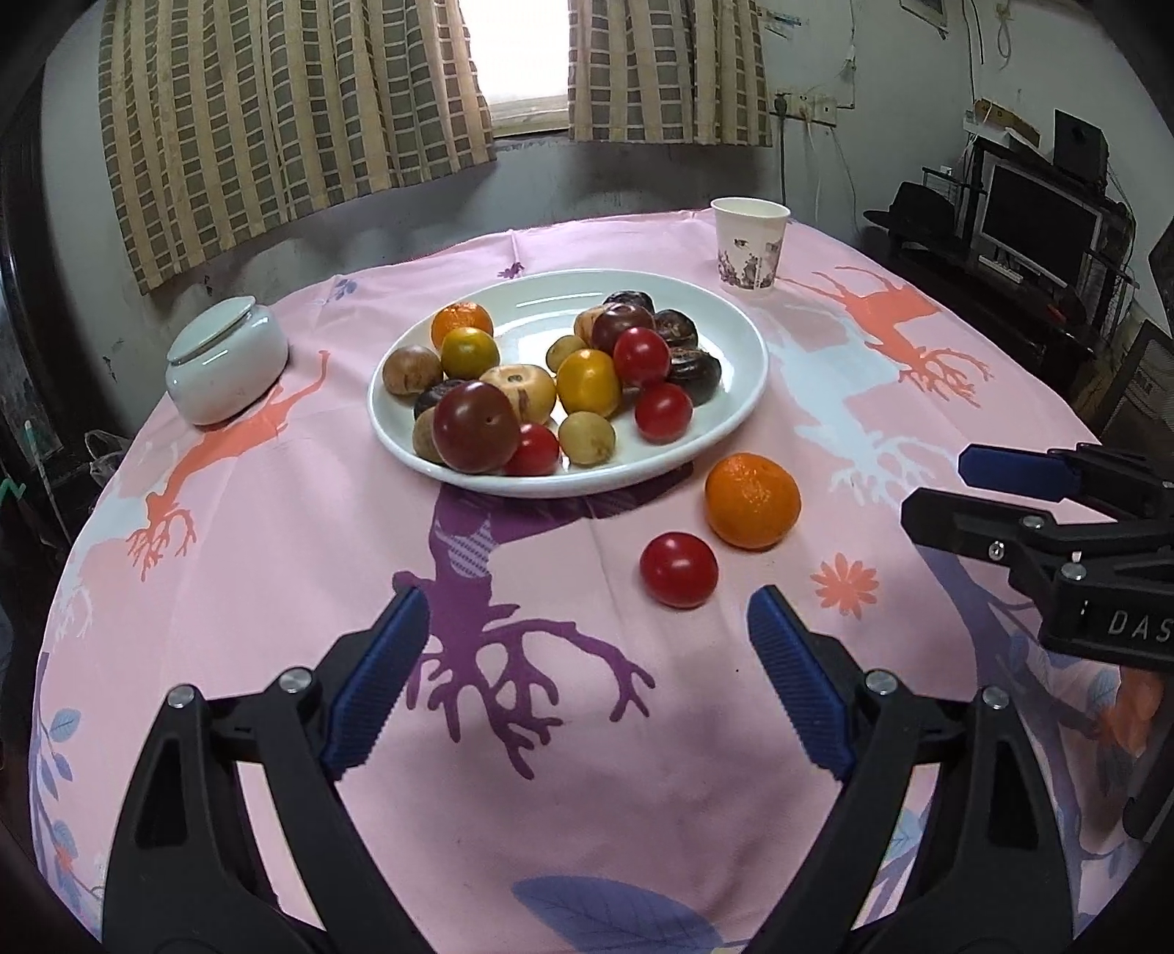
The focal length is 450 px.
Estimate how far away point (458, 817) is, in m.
0.121
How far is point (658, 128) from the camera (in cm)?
70.2
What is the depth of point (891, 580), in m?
0.170
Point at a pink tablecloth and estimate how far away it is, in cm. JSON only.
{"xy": [294, 573], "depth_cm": 19.9}
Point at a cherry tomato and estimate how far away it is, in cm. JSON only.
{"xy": [677, 569], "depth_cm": 16.8}
